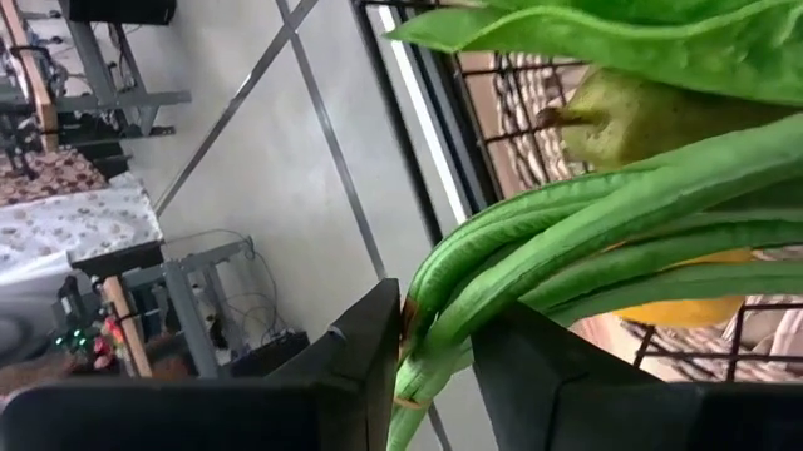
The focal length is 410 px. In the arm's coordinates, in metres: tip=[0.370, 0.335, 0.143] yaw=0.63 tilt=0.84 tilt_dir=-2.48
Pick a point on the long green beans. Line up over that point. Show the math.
Long green beans: at (590, 238)
Going straight down, the gripper lands at: (441, 299)
Offset right in the picture ≈ 0.034 m
Offset up in the picture ≈ 0.026 m
Picture right, in the arm's axes = (cos(yaw), sin(yaw)) = (cos(0.63), sin(0.63)) = (0.808, 0.589)
Picture up, in the arm's axes = (-sin(yaw), cos(yaw)) = (-0.589, 0.808)
Move = offset right × picture right + offset up × picture up = 0.034 × (0.808, 0.589) + 0.026 × (-0.589, 0.808) = (0.012, 0.041) m
New position = tip + move = (0.370, 0.335) + (0.012, 0.041) = (0.382, 0.376) m
Distance to move = √(0.012² + 0.041²) = 0.043 m
Already lined up (within 0.02 m)? 0.043 ≥ 0.02, so no
